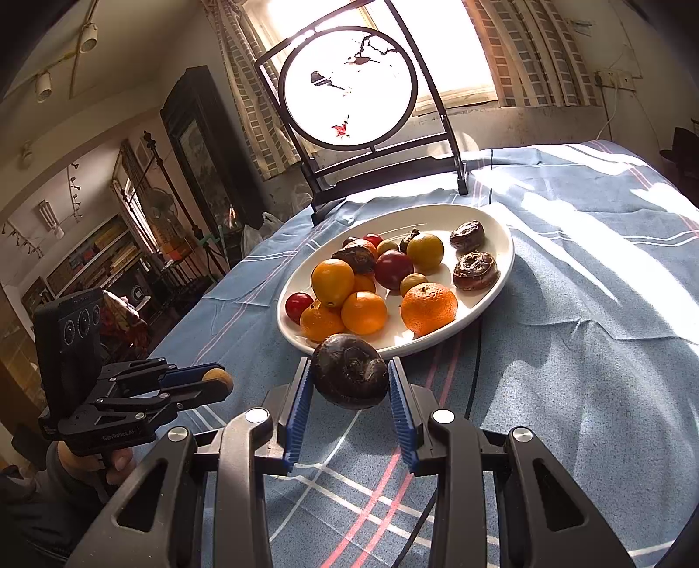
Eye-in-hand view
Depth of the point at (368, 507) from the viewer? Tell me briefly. The camera sees the point at (368, 507) at a depth of 12.2 centimetres.
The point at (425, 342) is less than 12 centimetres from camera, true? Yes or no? no
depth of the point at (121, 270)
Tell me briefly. The point at (121, 270) has a depth from the camera of 323.5 centimetres.
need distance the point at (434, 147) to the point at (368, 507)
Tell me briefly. distance from the point at (434, 147) to the point at (368, 507) is roughly 131.2 centimetres
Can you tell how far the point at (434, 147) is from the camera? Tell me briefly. Looking through the camera, the point at (434, 147) is about 107.1 centimetres away.
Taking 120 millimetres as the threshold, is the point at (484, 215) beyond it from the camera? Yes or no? yes
